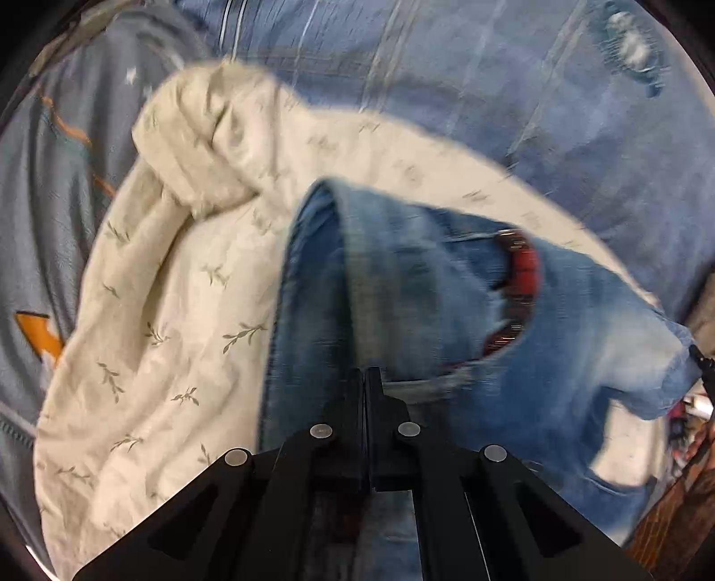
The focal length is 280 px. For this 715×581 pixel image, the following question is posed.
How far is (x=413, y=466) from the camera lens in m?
0.062

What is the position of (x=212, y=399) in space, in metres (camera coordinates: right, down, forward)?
(-0.097, 0.067, 0.156)

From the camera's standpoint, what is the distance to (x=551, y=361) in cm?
13.4

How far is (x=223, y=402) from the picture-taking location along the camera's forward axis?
0.157 m

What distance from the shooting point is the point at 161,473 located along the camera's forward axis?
0.127 m

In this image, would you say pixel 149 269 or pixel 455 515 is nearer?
pixel 455 515

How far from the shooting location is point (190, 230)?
0.215 metres

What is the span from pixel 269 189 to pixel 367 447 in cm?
22.8

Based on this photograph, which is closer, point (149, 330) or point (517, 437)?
point (517, 437)

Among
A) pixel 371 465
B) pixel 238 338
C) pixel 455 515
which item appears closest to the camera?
pixel 455 515

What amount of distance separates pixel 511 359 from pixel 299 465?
122 mm

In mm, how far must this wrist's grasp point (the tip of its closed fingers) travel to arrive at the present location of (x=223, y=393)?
97

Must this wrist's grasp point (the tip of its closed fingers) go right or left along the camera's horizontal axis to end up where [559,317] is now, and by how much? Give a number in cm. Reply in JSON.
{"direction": "right", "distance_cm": 13.0}

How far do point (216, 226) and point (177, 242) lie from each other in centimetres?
4.1

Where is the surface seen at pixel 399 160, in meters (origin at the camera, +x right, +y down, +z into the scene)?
(0.043, -0.142, 0.257)

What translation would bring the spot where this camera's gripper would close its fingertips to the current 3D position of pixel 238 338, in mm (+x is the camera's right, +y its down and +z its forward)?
(-82, -8, 45)

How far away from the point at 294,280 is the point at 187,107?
22.7 cm

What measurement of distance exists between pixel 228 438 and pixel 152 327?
11.2 cm

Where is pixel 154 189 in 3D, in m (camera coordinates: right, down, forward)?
(-0.196, -0.105, 0.198)

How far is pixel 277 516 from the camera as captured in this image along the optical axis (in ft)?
0.144

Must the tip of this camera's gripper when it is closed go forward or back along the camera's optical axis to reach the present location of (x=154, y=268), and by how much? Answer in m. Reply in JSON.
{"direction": "forward", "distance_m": 0.059}

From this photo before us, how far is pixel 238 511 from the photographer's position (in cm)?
4.6

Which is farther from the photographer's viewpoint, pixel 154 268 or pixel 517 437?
pixel 154 268

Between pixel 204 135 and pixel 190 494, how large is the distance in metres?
0.279

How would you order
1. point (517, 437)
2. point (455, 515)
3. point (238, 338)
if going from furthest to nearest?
point (238, 338), point (517, 437), point (455, 515)

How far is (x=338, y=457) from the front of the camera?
65mm

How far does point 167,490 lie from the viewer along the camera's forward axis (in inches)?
4.83
